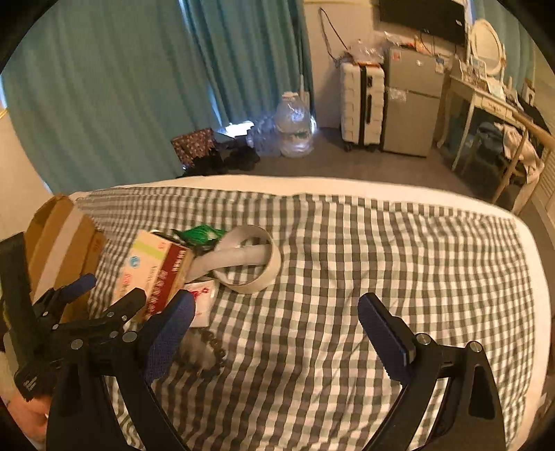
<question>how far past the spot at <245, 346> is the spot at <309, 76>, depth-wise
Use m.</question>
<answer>1.13 m</answer>
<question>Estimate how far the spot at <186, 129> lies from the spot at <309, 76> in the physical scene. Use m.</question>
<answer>1.06 m</answer>
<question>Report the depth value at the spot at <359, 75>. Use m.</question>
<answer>0.94 m</answer>
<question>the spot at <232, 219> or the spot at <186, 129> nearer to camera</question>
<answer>the spot at <232, 219></answer>
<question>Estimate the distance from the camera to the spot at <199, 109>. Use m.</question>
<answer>1.51 m</answer>
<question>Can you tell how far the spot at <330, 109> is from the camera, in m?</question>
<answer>1.51 m</answer>
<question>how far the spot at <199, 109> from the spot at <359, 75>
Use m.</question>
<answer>1.29 m</answer>
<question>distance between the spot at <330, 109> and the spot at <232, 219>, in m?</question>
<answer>1.64 m</answer>
